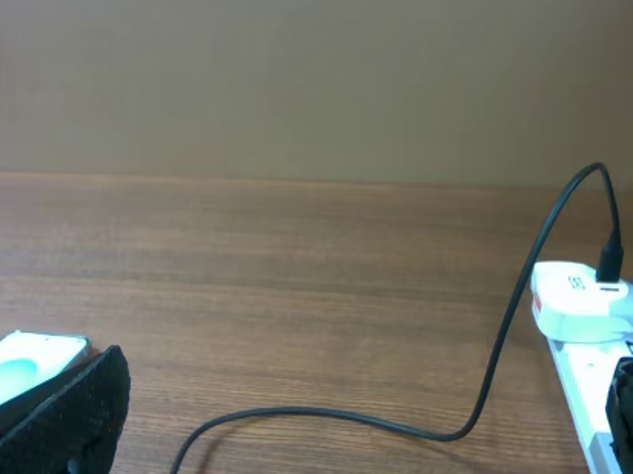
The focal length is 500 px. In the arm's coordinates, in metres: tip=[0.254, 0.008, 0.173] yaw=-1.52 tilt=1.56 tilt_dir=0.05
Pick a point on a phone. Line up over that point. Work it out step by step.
Phone: pixel (28, 358)
Spot straight below the gripper: below the image
Offset right in the image ≈ -0.240 m
Offset up in the image ≈ 0.191 m
Image right, in the arm's axes = (cos(yaw), sin(yaw)) = (cos(-1.52), sin(-1.52)) = (0.051, -0.999)
Image up, in the arm's axes = (-sin(yaw), cos(yaw)) = (0.999, 0.051)
Move = offset right · image right + offset up · image up = -0.240 · (0.051, -0.999) + 0.191 · (0.999, 0.051) = (0.179, 0.250) m
Target = tip + move = (0.254, 0.008) + (0.179, 0.250) = (0.433, 0.258) m
Distance to move = √(0.179² + 0.250²) = 0.307 m
Lined up to begin with (within 0.02 m)? 0.307 ≥ 0.02, so no
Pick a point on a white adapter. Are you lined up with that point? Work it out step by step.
White adapter: pixel (587, 312)
Spot straight below the gripper: below the image
Offset right in the image ≈ 0.144 m
Offset up in the image ≈ 0.195 m
Image right, in the arm's axes = (cos(yaw), sin(yaw)) = (cos(-1.52), sin(-1.52)) = (0.051, -0.999)
Image up, in the arm's axes = (-sin(yaw), cos(yaw)) = (0.999, 0.051)
Move = offset right · image right + offset up · image up = 0.144 · (0.051, -0.999) + 0.195 · (0.999, 0.051) = (0.202, -0.134) m
Target = tip + move = (0.254, 0.008) + (0.202, -0.134) = (0.456, -0.126) m
Distance to move = √(0.202² + (-0.134)²) = 0.242 m
Lined up (within 0.02 m)? 0.242 ≥ 0.02, so no
